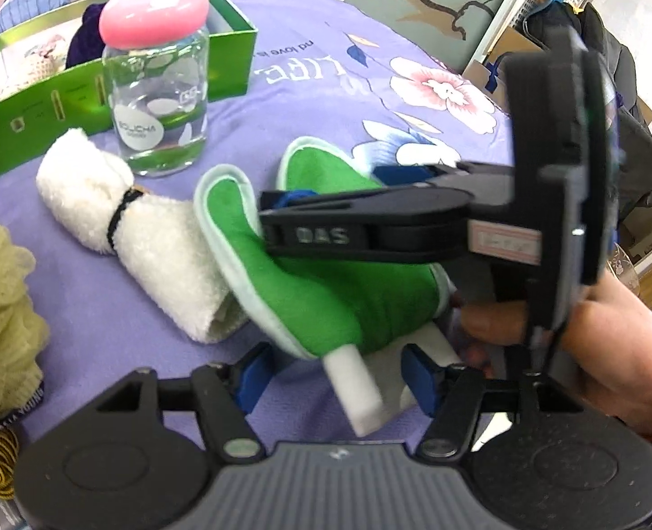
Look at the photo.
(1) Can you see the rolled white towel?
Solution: yep
